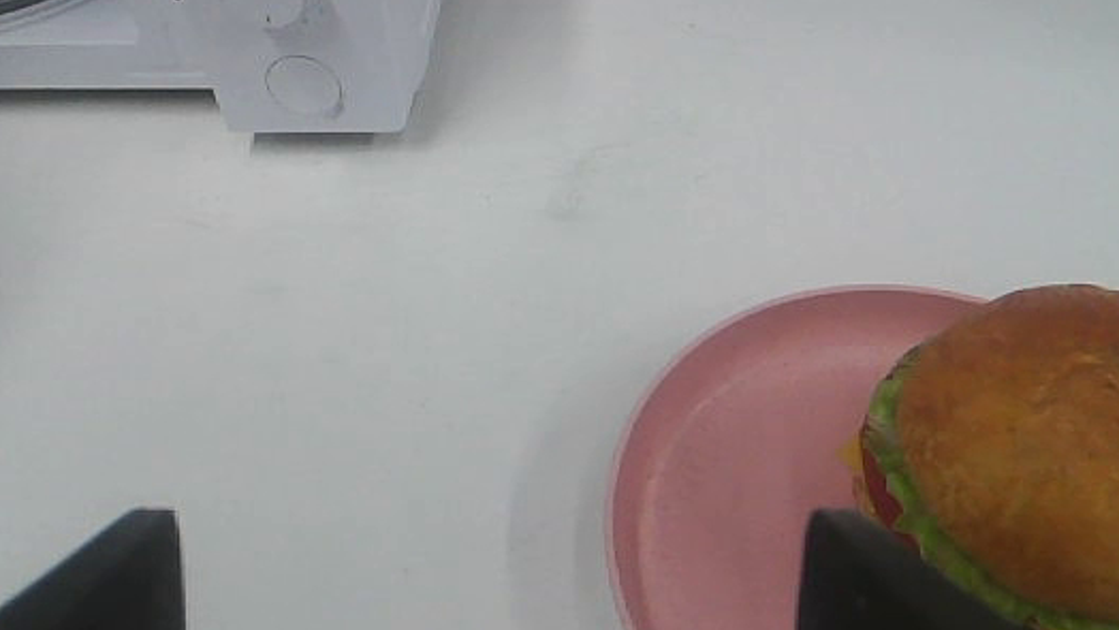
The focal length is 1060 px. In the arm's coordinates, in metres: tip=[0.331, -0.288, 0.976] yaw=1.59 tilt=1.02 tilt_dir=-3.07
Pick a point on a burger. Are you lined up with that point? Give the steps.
Burger: at (1038, 477)
Going straight down, the gripper lands: below the picture
Offset right in the picture ≈ 0.128 m
Offset up in the picture ≈ 0.080 m
Picture right, in the arm's axes = (cos(yaw), sin(yaw)) = (cos(1.59), sin(1.59)) = (-0.019, 1.000)
Picture up, in the arm's axes = (-sin(yaw), cos(yaw)) = (-1.000, -0.019)
Move = offset right · picture right + offset up · picture up = 0.128 · (-0.019, 1.000) + 0.080 · (-1.000, -0.019) = (-0.082, 0.126) m
New position = tip + move = (0.331, -0.288) + (-0.082, 0.126) = (0.249, -0.162) m
Distance to move = √((-0.082)² + 0.126²) = 0.150 m
Lined up (within 0.02 m)? 0.150 ≥ 0.02, so no
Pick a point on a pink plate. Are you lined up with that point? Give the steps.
Pink plate: at (729, 517)
Going straight down, the gripper lands: below the picture
Offset right in the picture ≈ 0.068 m
Offset up in the picture ≈ 0.122 m
Picture right, in the arm's axes = (cos(yaw), sin(yaw)) = (cos(1.59), sin(1.59)) = (-0.019, 1.000)
Picture up, in the arm's axes = (-sin(yaw), cos(yaw)) = (-1.000, -0.019)
Move = offset right · picture right + offset up · picture up = 0.068 · (-0.019, 1.000) + 0.122 · (-1.000, -0.019) = (-0.123, 0.066) m
New position = tip + move = (0.331, -0.288) + (-0.123, 0.066) = (0.208, -0.222) m
Distance to move = √((-0.123)² + 0.066²) = 0.140 m
Lined up (within 0.02 m)? 0.140 ≥ 0.02, so no
